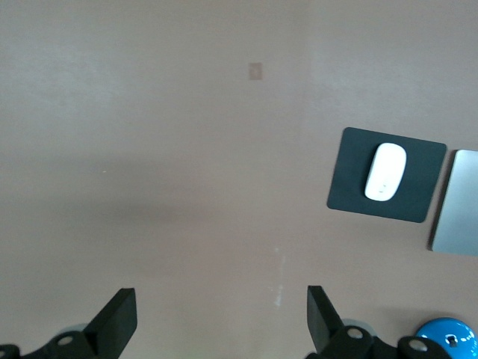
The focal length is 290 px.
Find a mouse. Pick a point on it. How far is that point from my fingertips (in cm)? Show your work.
Where the fingertips would meet: at (223, 292), depth ≈ 16.4 cm
Mouse: at (387, 168), depth ≈ 53.2 cm
Forward = object depth - fingertip depth = 53.2 - 16.4 = 36.8 cm
Right of the fingertips ≈ 28.0 cm
Down from the fingertips ≈ -8.8 cm
Distance = √(forward² + right² + down²) = √(36.8² + 28.0² + (-8.8)²) = 47.1 cm
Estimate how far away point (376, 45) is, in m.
0.516
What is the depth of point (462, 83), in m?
0.528
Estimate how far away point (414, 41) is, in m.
0.514
